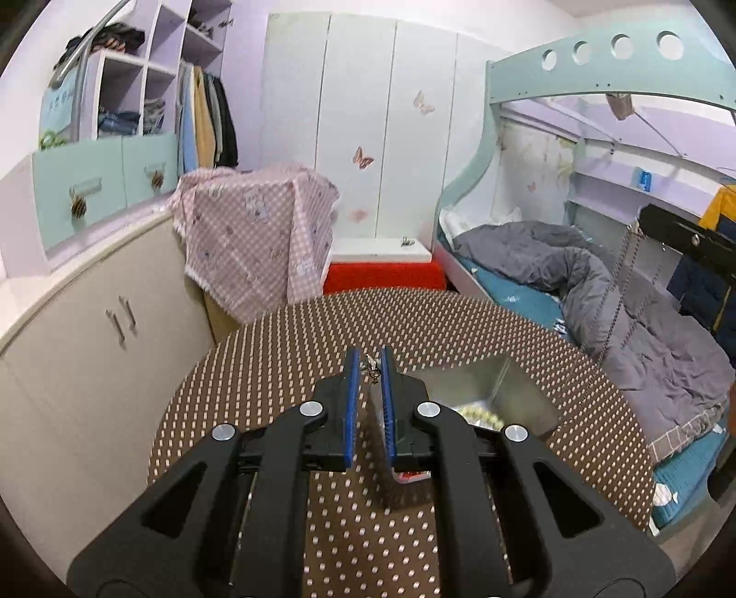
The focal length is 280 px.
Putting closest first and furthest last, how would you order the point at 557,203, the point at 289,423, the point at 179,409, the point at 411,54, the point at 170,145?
the point at 289,423 < the point at 179,409 < the point at 170,145 < the point at 411,54 < the point at 557,203

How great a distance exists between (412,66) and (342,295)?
156.6 cm

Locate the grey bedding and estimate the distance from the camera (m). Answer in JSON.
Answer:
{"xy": [598, 285], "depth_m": 0.764}

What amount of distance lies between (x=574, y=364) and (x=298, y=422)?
410 mm

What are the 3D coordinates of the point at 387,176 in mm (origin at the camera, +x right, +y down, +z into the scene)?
(101, -640, 1603)

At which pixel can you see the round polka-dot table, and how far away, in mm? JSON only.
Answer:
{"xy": [276, 368], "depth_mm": 307}

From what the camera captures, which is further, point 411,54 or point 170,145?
point 411,54

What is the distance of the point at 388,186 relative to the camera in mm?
1628

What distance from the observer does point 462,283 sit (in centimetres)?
139.2

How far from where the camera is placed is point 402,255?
59.49 inches

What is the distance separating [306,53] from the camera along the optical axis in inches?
46.82

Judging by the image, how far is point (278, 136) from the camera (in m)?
1.408

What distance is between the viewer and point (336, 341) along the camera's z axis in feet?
1.185

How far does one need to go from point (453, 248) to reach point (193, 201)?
4.222 ft

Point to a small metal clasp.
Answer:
(370, 365)

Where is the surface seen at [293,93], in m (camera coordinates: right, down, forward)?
(-0.434, -1.082, 1.299)

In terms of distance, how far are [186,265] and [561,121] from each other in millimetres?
2386

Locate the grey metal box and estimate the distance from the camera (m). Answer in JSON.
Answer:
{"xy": [502, 396], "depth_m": 0.249}

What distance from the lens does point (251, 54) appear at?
1.081 meters

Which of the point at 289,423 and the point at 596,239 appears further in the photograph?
the point at 596,239

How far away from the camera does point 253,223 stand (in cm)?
92.2
